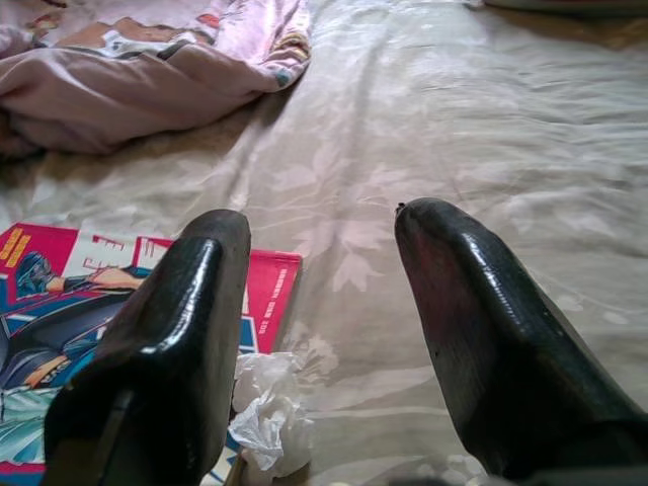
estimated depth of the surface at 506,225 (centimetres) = 29
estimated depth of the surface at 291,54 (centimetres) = 49
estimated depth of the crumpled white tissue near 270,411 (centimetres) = 17
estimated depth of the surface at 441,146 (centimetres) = 37
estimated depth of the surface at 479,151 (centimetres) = 36
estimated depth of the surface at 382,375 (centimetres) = 21
